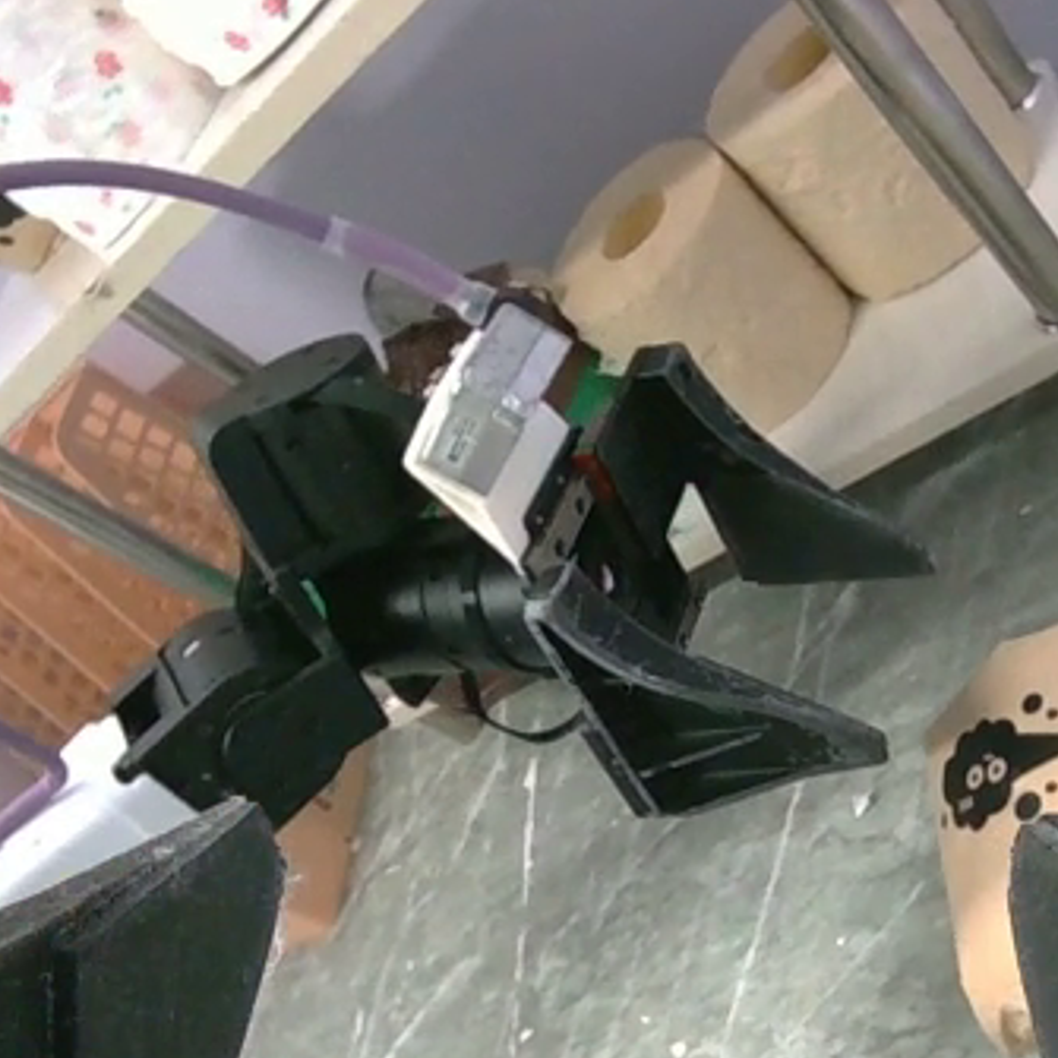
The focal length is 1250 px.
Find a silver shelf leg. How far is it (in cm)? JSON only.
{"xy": [860, 23], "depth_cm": 42.6}
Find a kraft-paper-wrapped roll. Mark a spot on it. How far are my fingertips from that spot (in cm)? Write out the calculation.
Where the fingertips would meet: pixel (664, 826), depth ≈ 14.9 cm
Kraft-paper-wrapped roll: pixel (677, 254), depth ≈ 56.5 cm
Ahead = object depth − fingertip depth = 56.5 − 14.9 = 41.6 cm
Right of the fingertips ≈ -0.3 cm
Down from the fingertips ≈ -21.4 cm
Straight-line distance = √(ahead² + right² + down²) = √(41.6² + (-0.3)² + (-21.4)²) = 46.8 cm
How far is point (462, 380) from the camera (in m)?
0.343
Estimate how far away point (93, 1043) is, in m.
0.100
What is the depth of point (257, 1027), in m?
0.841
